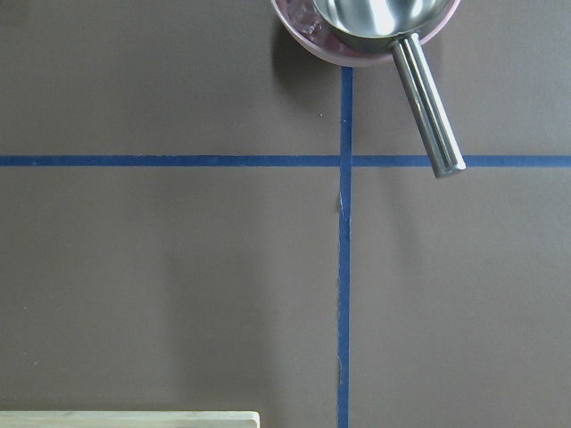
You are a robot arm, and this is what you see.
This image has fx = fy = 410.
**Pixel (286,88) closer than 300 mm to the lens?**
No

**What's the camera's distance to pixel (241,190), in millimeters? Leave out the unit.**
373

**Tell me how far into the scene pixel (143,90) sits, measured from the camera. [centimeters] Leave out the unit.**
37.6

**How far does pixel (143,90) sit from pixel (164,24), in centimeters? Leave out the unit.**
6.3

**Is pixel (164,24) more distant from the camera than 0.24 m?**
Yes

